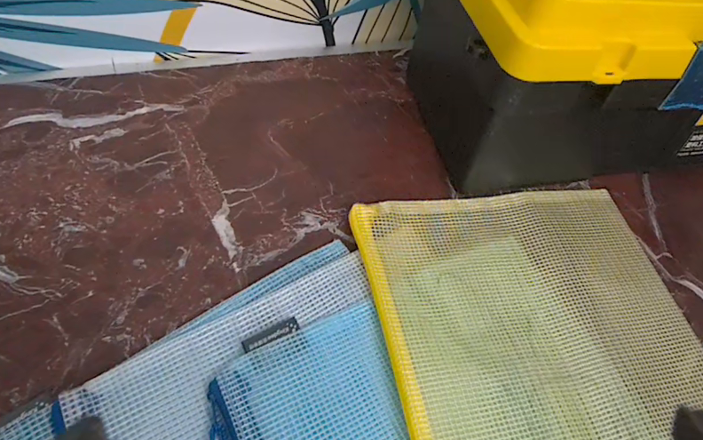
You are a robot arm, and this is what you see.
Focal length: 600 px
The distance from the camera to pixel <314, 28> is 22 in.
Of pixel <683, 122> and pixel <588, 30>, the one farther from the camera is pixel <683, 122>.
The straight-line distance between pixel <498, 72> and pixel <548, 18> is 2 in.
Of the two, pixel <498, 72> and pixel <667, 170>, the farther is pixel <667, 170>.
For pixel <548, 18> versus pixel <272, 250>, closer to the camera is pixel <548, 18>.
